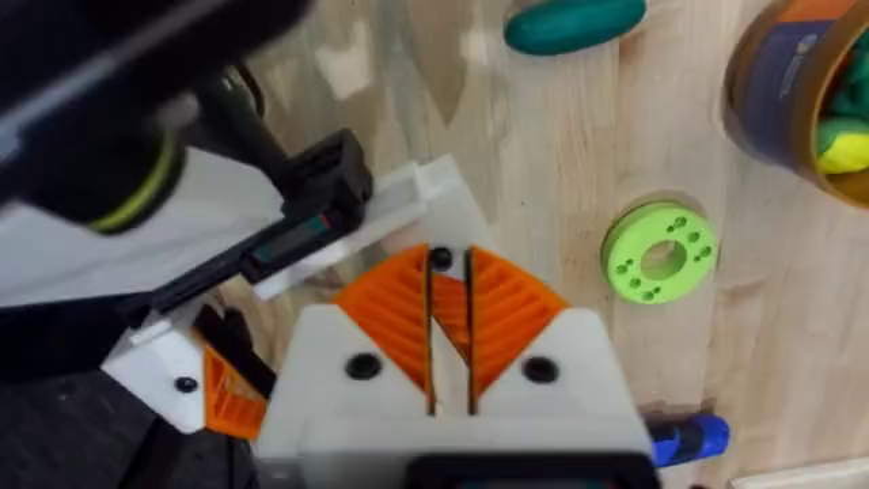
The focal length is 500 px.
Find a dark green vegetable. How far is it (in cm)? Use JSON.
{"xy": [573, 23], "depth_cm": 30.4}
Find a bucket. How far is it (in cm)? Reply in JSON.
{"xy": [794, 74], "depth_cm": 28.3}
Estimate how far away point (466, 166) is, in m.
0.371
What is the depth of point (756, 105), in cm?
31.9
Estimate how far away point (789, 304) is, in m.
0.455
